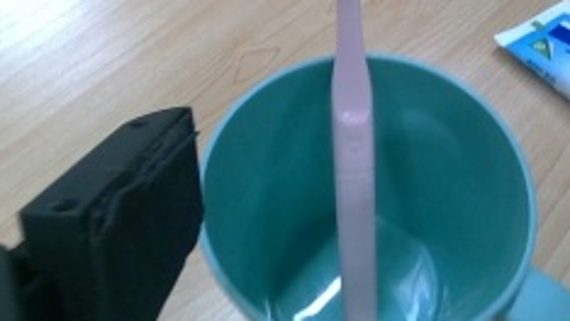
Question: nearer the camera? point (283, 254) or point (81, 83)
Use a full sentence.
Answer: In the comparison between point (283, 254) and point (81, 83), the closer to the camera is point (283, 254).

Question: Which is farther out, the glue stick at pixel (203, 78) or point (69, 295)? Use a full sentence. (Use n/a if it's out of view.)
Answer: n/a

